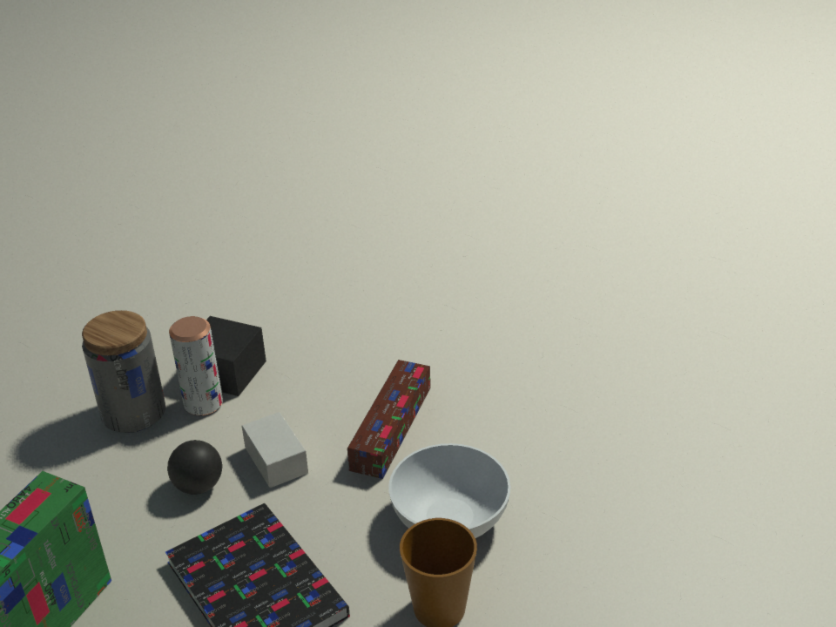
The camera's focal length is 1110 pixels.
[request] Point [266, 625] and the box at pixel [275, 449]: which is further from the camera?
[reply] The box at pixel [275, 449].
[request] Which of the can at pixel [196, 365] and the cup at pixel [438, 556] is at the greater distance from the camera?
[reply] The can.
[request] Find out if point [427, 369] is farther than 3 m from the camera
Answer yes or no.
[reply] No.
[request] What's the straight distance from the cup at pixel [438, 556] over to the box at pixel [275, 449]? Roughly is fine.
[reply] Approximately 0.3 m.
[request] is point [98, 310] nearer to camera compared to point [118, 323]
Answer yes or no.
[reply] No.
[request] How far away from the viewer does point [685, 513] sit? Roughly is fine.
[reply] Approximately 1.3 m.
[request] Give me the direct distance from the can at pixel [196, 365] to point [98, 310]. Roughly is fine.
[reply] Approximately 0.3 m.
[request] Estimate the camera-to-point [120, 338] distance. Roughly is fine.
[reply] Approximately 1.4 m.
